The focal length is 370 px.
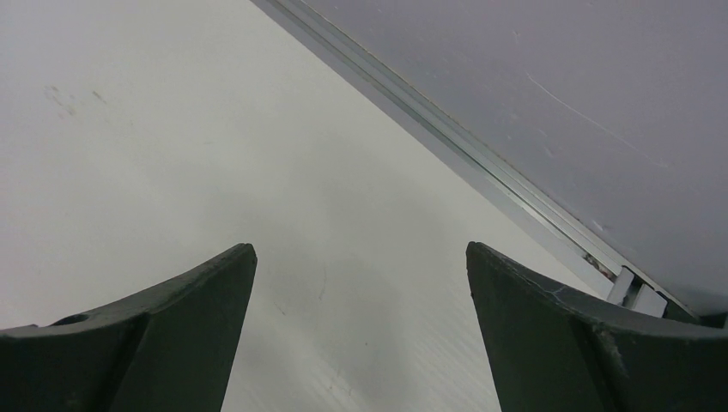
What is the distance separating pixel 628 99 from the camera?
0.816 ft

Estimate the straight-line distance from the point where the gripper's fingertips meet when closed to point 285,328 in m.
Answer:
0.088

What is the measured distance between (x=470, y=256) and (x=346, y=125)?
16.6 centimetres

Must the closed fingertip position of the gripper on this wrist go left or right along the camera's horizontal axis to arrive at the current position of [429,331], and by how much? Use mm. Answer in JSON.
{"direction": "right", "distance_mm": 42}

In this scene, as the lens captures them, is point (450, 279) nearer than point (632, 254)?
Yes

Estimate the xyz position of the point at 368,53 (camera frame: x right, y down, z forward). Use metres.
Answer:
(0.006, -0.149, 0.360)

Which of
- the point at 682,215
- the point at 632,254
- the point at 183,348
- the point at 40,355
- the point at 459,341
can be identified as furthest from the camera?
the point at 632,254

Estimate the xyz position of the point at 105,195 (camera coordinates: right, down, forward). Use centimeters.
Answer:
(-15.7, -0.7, 22.5)

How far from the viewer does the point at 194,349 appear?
9.7 cm

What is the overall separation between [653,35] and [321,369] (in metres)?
0.274

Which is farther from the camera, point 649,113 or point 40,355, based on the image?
point 649,113

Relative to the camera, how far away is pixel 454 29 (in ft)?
0.989

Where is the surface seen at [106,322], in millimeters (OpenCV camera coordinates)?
(-50, 22, 71)

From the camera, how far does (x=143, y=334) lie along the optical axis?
0.075m

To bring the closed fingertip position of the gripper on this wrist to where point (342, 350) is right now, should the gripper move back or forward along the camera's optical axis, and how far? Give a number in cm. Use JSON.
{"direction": "forward", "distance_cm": 5.8}

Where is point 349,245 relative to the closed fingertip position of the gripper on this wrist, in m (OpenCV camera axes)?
(-0.006, 0.008, 0.088)

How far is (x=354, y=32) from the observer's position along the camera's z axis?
36.5 centimetres

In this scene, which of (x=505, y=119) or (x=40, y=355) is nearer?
(x=40, y=355)

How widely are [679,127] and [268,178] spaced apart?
0.272m

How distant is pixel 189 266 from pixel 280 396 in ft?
0.291

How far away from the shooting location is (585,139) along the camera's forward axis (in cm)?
28.5

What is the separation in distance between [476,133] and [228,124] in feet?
0.706

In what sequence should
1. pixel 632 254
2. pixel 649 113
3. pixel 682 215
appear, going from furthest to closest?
1. pixel 632 254
2. pixel 682 215
3. pixel 649 113

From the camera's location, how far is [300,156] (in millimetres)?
262

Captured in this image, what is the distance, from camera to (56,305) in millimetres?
193

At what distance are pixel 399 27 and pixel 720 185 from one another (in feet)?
0.883

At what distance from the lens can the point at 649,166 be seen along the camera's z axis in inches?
10.50
